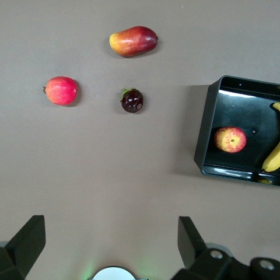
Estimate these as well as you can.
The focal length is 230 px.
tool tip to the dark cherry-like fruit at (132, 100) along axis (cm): 42.7
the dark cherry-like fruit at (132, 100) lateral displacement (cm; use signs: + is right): 2.6
